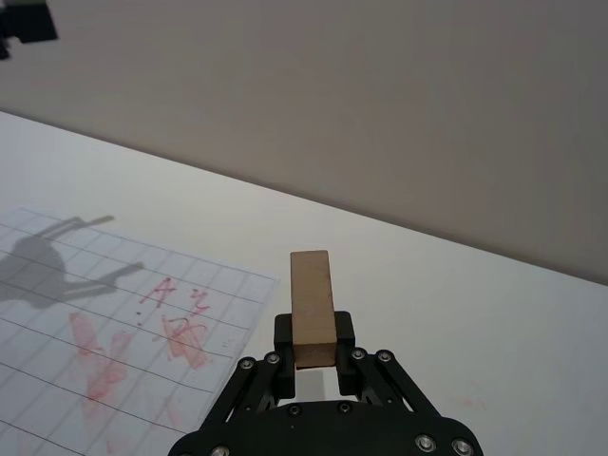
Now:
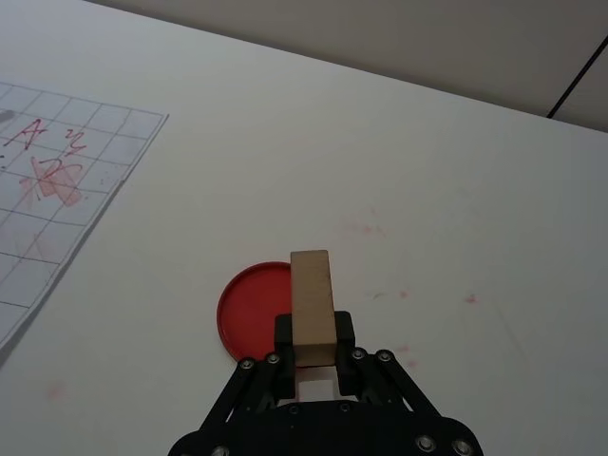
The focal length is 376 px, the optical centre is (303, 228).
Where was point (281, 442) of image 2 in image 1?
on the gripper
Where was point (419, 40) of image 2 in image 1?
[504, 220]
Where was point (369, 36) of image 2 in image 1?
[455, 214]
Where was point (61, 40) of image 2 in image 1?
[188, 207]
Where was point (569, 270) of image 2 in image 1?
out of view
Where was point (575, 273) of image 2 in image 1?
out of view
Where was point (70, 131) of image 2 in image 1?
[195, 291]
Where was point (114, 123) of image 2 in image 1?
[233, 285]
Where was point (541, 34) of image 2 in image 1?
out of view
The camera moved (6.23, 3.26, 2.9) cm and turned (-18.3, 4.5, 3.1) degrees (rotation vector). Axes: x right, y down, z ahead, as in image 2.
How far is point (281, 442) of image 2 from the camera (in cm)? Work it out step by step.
In image 1: it moves with the camera, so can't triangulate
Depth by eye ≈ 10.0 cm
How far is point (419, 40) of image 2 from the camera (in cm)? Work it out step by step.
In image 1: (504, 220)
Lens distortion: small
With the camera's turn undone = (504, 220) rotated by (18.3, -4.5, -3.1) degrees = (475, 87)
Disparity in x = 475 − 419 = 56 px
Pixels from centre = 475 − 303 = 172 px
Depth = (focal length × move right − pixels from centre × move ahead) ÷ disparity = (376 × 6.23 − 172 × 2.9) ÷ 56 = (2342.48 − 498.8) ÷ 56 = 1843.68 ÷ 56 = 32.9 cm
